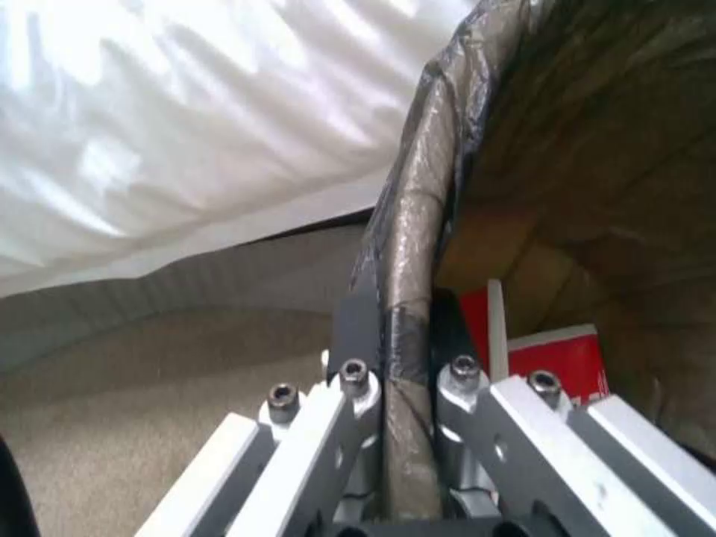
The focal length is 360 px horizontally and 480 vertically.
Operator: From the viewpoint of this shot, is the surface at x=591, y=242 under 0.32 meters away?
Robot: yes
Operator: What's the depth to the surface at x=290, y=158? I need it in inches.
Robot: 13.7 inches
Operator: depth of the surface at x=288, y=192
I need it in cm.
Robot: 36.8 centimeters
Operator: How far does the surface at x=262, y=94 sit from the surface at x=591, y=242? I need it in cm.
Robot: 27.5 centimeters
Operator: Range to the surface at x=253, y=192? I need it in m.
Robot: 0.365 meters
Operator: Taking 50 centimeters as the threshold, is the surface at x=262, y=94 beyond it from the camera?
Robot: no
